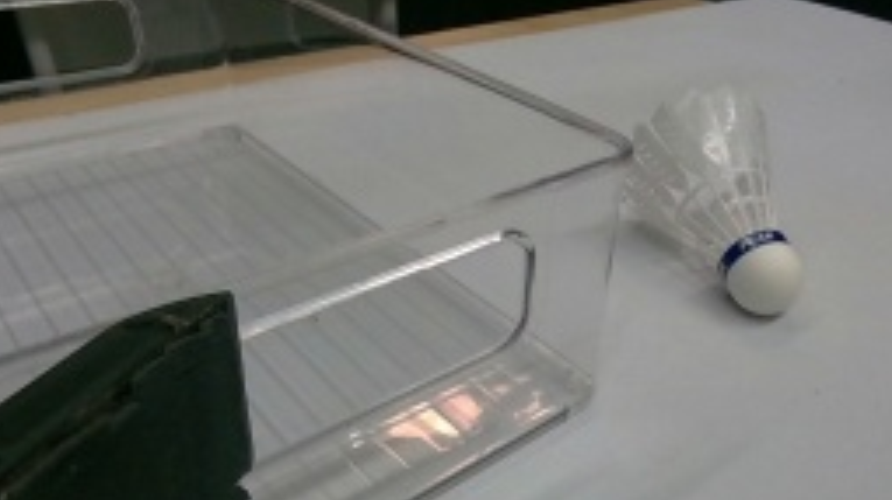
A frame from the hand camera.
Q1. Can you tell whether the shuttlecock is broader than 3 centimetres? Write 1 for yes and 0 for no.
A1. 1

